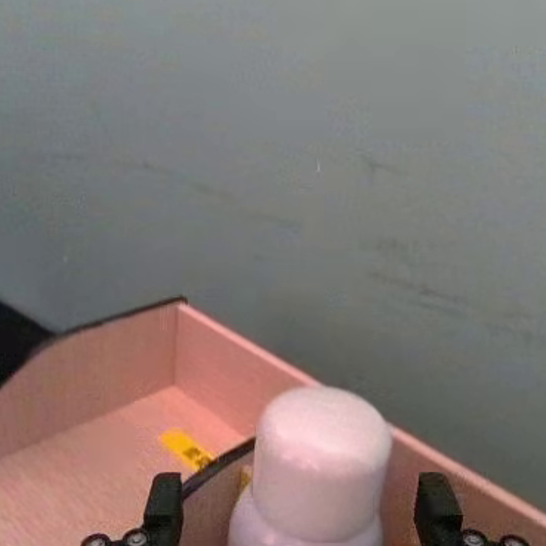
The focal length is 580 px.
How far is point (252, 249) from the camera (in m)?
0.38
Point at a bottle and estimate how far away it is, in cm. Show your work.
Position in the image: (304, 536)
Opposite edges: (239, 499), (378, 513)
Apparent size = √((378 - 239)² + (513 - 499)²) = 140 px
Actual size ≈ 3.9 cm
Distance = focal length × actual size / apparent size = 580 × 3.9 / 140 = 16.2 cm
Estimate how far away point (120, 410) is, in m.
0.32
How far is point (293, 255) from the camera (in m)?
0.36
